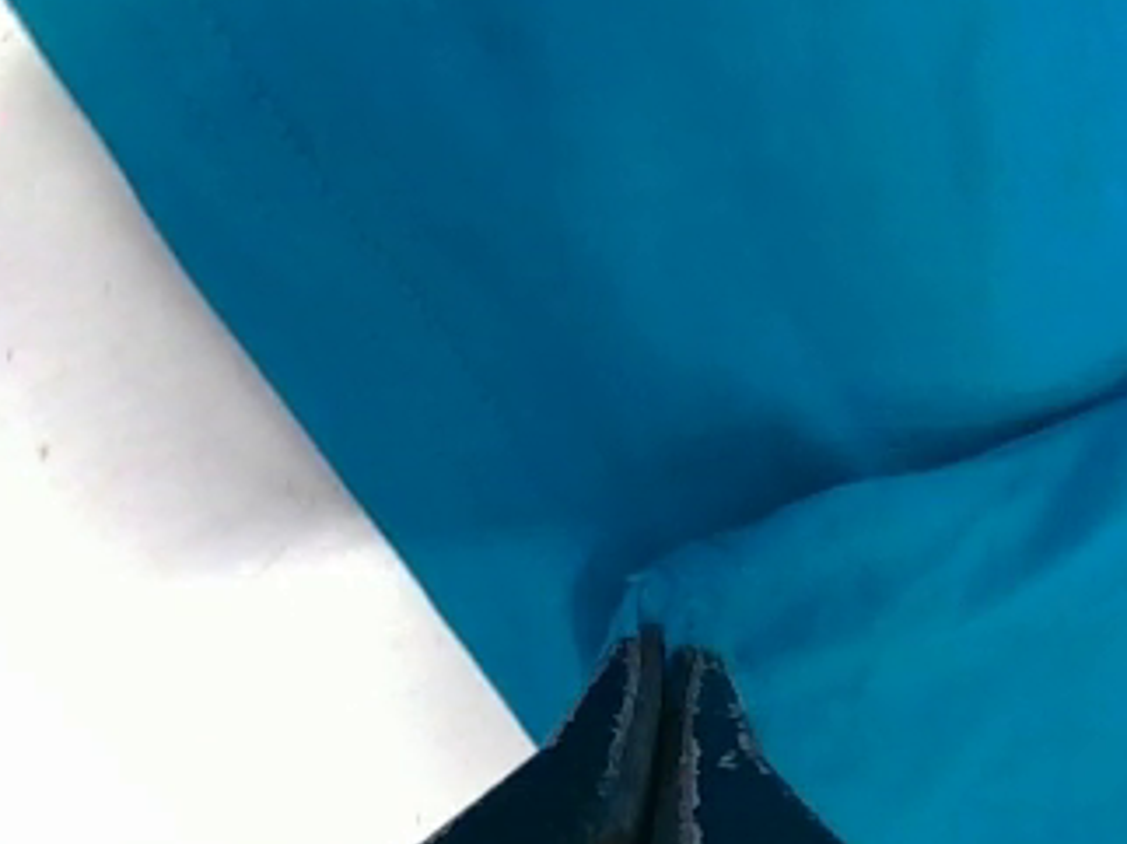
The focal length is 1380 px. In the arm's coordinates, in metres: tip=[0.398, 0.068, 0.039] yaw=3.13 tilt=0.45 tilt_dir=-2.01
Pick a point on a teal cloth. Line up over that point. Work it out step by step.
Teal cloth: pixel (1111, 215)
Spot straight below the gripper: (640, 547)
Error right in the picture ≈ 0.059 m
Error up in the picture ≈ 0.041 m
Picture right, in the arm's axes = (cos(yaw), sin(yaw)) = (cos(3.13), sin(3.13)) = (-1.000, 0.012)
Picture up, in the arm's axes = (-sin(yaw), cos(yaw)) = (-0.012, -1.000)
Move = error right × picture right + error up × picture up = 0.059 × (-1.000, 0.012) + 0.041 × (-0.012, -1.000) = (-0.059, -0.040) m
Target = tip + move = (0.398, 0.068) + (-0.059, -0.040) = (0.339, 0.028) m
Distance to move = √((-0.059)² + (-0.040)²) = 0.071 m
Lined up before moving (within 0.02 m)? 0.071 ≥ 0.02, so no
